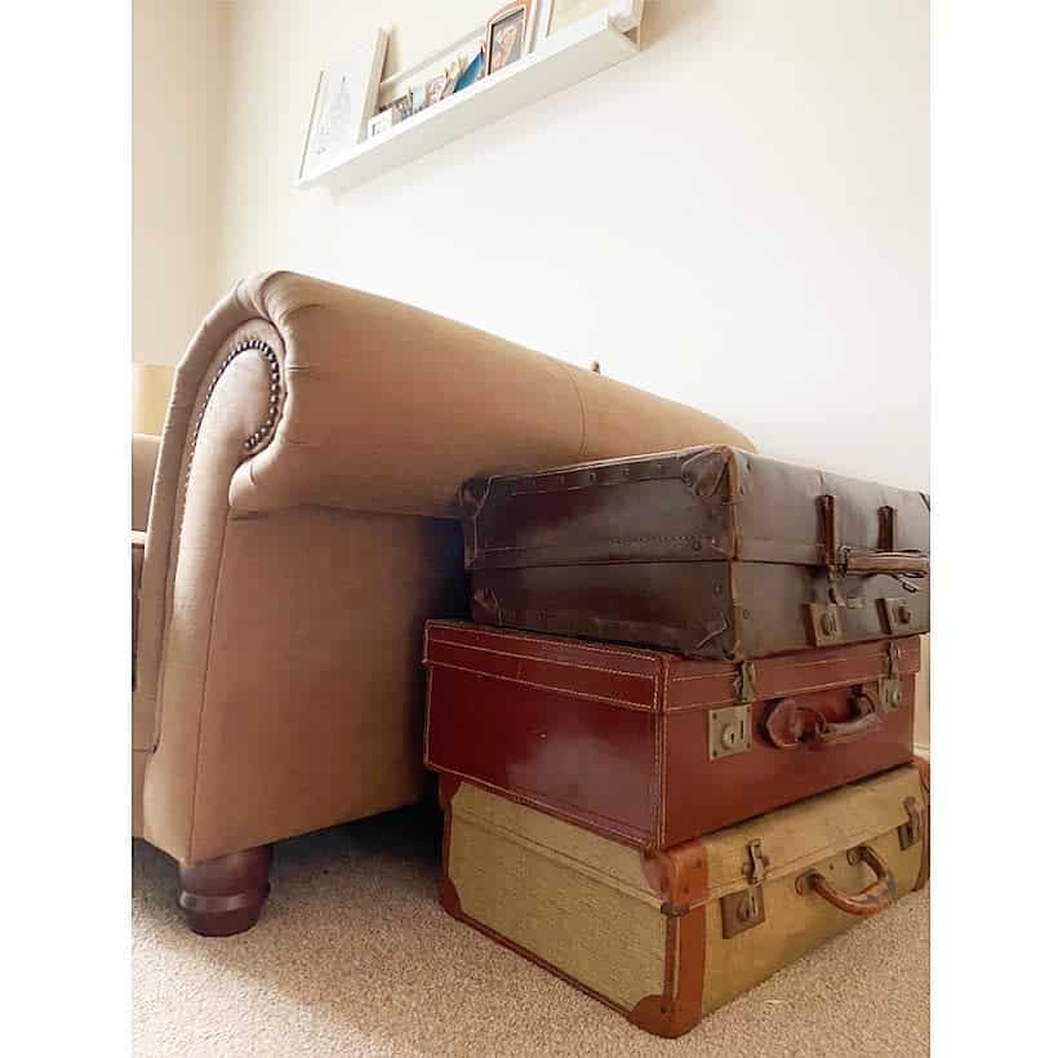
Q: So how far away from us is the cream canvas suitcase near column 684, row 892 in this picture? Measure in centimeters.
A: 111.0 cm
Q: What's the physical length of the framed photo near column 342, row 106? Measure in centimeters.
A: 38.6 cm
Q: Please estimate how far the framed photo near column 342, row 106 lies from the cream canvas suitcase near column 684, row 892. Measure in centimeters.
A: 226.7 cm
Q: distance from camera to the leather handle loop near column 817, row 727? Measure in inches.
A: 50.0 in
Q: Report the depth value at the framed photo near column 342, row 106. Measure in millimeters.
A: 2859 mm
